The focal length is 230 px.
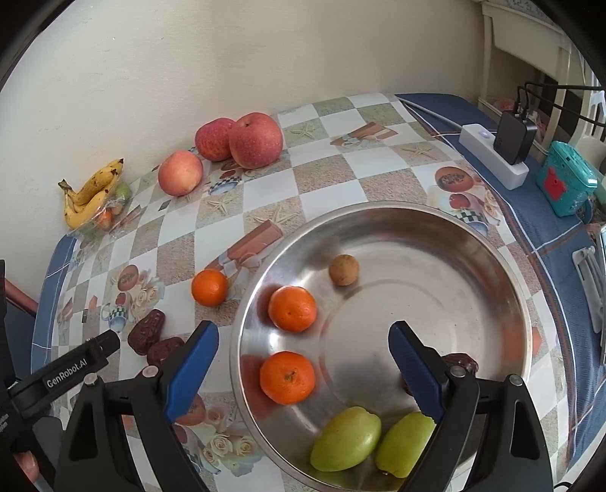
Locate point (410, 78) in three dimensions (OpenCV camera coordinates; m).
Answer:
(0.219, -0.366, 0.322)

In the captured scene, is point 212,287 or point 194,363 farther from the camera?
point 212,287

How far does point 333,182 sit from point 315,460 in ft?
0.82

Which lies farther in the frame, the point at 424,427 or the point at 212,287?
the point at 212,287

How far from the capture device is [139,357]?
0.654 feet

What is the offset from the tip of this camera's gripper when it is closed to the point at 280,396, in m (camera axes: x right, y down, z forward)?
(-0.015, 0.054, 0.006)

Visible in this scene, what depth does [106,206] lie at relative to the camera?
308 millimetres

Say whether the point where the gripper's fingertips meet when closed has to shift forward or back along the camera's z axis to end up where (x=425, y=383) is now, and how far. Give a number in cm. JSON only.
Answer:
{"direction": "back", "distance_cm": 6.1}

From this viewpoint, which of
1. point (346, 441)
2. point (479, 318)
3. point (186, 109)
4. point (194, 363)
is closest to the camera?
point (194, 363)

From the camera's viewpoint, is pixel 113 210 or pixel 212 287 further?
pixel 113 210

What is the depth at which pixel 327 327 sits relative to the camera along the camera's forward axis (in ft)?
0.59

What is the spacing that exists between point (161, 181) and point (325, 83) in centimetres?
33.1

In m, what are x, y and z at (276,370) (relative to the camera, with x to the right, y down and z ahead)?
(-0.017, 0.073, 0.141)

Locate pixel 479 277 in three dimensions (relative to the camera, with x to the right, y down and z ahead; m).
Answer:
(0.150, 0.015, 0.154)

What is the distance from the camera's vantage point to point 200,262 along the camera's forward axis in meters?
0.24

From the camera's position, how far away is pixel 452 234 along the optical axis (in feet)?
0.55

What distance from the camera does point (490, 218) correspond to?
18.4cm

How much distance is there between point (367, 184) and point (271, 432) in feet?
0.78

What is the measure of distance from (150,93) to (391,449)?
0.56 meters

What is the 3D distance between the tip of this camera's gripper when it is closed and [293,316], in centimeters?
3.4

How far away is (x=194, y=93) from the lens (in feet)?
1.00

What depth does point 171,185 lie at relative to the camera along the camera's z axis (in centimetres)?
28.3

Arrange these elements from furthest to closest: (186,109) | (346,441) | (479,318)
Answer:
(186,109) > (479,318) > (346,441)

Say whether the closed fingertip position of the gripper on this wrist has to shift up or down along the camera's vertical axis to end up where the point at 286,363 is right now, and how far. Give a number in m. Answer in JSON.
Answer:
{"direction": "down", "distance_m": 0.032}

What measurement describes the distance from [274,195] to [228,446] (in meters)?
0.26

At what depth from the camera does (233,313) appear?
8.01 inches

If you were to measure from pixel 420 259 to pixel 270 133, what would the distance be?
0.23 m
